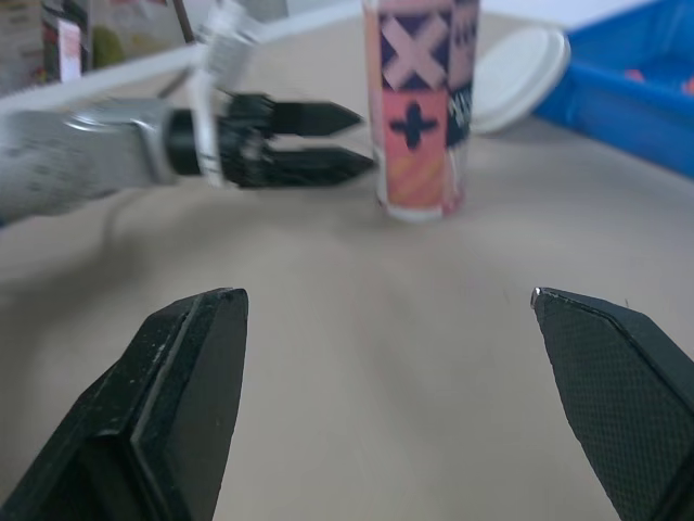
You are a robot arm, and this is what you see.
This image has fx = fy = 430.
### From this vantage point, how far off is pixel (182, 372)? (in inches)
2.5

### How much farther into the scene does pixel (266, 149) lie than pixel (386, 394)? (in inches)
3.0

### So how far away from us is pixel (439, 27) in this picture? (in inches)
8.7

